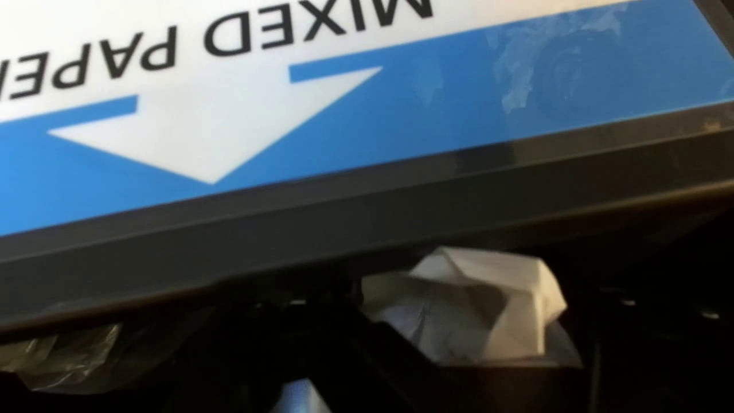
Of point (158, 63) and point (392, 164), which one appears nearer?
point (392, 164)

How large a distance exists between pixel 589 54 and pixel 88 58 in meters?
0.15

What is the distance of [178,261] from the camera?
10.6 centimetres

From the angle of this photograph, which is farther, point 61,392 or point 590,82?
point 61,392

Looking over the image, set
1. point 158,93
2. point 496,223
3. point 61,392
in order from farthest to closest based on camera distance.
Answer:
1. point 61,392
2. point 158,93
3. point 496,223

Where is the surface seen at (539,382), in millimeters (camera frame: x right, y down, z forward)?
(37, 37, 90)

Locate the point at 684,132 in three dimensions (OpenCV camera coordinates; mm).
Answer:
(81, -20, 107)

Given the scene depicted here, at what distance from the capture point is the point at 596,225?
0.352ft

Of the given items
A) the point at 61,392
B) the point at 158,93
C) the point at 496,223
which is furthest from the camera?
the point at 61,392

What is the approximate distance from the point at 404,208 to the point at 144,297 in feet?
0.23

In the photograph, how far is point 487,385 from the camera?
8.9 cm

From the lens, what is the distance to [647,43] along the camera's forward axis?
0.12m

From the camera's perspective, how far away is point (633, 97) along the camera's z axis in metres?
0.11

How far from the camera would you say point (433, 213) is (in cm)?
10.5

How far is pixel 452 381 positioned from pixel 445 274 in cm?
3.2

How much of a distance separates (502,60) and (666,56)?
44 mm

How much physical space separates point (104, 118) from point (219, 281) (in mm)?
64

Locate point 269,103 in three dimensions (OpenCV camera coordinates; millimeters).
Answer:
(-29, -30, 121)

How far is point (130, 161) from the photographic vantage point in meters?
0.12

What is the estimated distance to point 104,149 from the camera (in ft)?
0.39

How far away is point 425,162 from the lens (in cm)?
11.0

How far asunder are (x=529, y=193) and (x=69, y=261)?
0.12 m

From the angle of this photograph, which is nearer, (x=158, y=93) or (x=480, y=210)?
(x=480, y=210)
